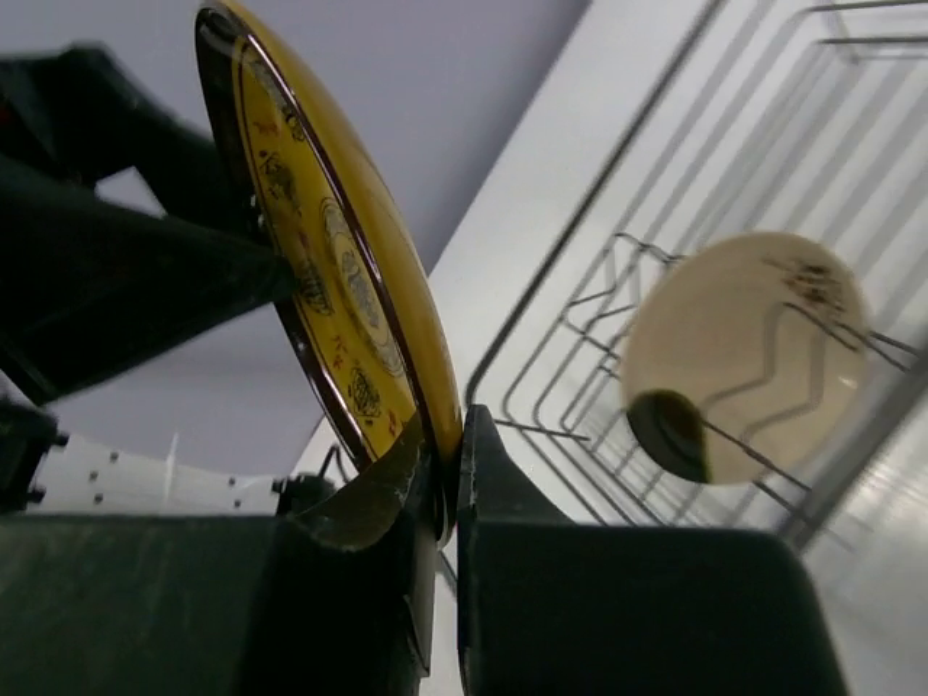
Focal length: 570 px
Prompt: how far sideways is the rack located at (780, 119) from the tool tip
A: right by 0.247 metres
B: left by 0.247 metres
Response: A: right by 0.247 metres

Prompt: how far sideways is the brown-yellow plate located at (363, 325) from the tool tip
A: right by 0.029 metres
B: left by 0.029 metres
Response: B: left by 0.029 metres

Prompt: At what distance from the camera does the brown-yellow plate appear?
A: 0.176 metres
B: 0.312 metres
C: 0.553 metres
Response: A: 0.176 metres

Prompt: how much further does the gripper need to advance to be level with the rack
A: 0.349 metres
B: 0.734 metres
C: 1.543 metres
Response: A: 0.349 metres

